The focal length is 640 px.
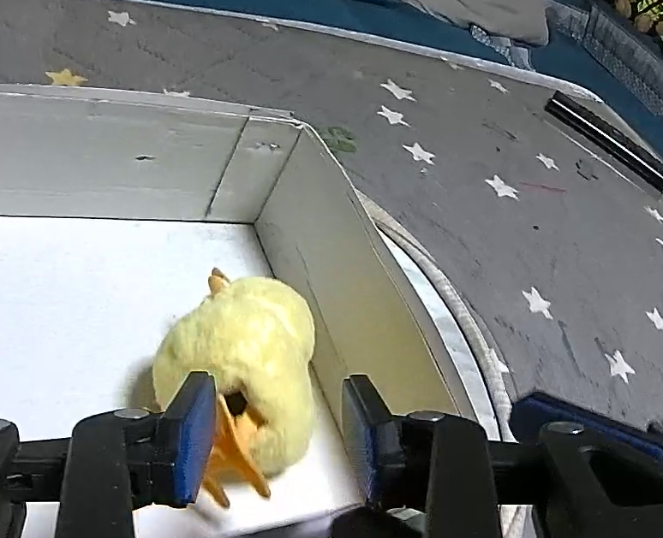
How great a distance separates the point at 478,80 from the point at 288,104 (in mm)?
261

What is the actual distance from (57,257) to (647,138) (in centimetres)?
179.0

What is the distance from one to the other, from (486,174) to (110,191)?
0.969ft

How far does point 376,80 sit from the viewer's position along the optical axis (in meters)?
0.514

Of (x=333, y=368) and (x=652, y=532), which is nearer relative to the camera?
(x=652, y=532)

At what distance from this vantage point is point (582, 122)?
62.1cm

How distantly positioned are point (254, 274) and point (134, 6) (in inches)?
11.12

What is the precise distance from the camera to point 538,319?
369 mm

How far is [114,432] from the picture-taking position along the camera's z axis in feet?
0.307

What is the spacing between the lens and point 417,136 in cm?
47.1

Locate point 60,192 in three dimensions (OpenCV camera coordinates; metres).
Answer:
(-0.120, -0.034, 0.264)

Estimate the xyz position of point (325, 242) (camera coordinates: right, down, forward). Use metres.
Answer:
(-0.002, -0.012, 0.280)

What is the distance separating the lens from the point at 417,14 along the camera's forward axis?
5.527ft

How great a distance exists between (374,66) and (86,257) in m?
0.351

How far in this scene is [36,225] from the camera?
266 mm

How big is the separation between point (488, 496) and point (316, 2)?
1.535m

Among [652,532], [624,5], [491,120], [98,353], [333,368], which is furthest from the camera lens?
[624,5]

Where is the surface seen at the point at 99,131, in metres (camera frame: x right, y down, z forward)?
(-0.097, -0.058, 0.252)

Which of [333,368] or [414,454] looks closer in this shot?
[414,454]

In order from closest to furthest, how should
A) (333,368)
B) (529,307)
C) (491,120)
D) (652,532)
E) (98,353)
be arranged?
(652,532), (98,353), (333,368), (529,307), (491,120)

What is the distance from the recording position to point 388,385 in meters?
0.240

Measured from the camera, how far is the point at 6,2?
39.7 cm

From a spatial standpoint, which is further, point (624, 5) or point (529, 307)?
point (624, 5)
